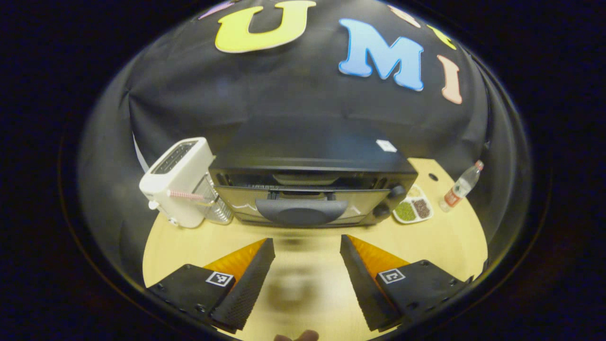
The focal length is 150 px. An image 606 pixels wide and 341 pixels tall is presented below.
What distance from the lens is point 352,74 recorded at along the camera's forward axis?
14.76 inches

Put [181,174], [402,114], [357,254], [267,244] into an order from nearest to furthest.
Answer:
[357,254] < [267,244] < [181,174] < [402,114]

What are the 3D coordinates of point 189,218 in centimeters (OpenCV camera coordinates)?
(-27.6, 12.1, 27.7)

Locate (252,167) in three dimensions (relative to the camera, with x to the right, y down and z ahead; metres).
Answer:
(-0.067, -0.009, 0.193)

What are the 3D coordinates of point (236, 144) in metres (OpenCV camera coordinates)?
(-0.115, -0.059, 0.241)

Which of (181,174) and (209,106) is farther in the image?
(209,106)

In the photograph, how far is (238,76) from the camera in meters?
0.357

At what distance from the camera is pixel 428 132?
513mm

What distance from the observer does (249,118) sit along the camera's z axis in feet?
1.565

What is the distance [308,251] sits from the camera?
27.1cm

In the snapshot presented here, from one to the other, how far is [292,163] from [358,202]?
128 mm

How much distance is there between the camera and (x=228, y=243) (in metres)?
0.276

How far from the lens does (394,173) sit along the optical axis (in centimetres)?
19.6

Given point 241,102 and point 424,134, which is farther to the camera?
point 424,134

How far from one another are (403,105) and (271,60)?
0.512m

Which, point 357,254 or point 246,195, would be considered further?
point 246,195

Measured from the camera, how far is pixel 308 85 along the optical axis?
40.8cm

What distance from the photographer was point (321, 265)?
245 mm

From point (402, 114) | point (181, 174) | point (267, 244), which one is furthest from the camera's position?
point (402, 114)

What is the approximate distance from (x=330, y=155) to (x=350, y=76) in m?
0.389

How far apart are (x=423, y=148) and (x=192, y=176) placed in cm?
93.6

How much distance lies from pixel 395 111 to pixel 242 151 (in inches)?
22.48

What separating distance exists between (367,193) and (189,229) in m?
0.429
